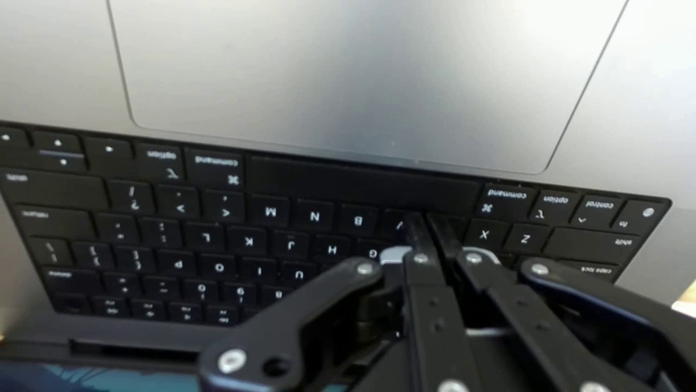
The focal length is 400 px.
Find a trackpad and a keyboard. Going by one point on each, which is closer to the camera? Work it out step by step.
Trackpad: at (348, 81), depth ≈ 13.9 cm
Keyboard: at (250, 239), depth ≈ 17.9 cm
Depths: 13.9 < 17.9
Answer: trackpad
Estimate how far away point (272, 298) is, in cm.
20.2
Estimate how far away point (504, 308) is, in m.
0.10
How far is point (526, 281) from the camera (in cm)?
12.1
